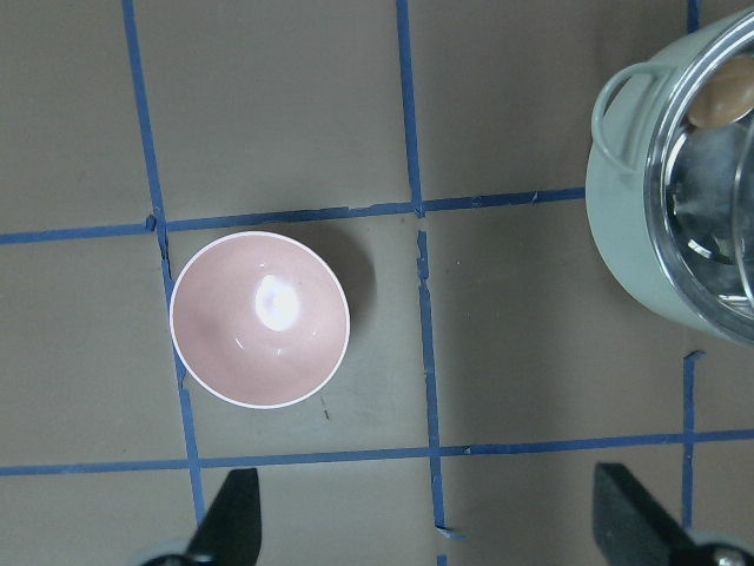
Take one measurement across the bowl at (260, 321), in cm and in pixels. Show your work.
True span ≈ 14.9 cm
Edges: (259, 231), (259, 408)
Span in the image = 408 − 231 = 177 px
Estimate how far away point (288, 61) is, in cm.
47.8
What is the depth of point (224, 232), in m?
0.506
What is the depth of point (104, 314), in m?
0.526
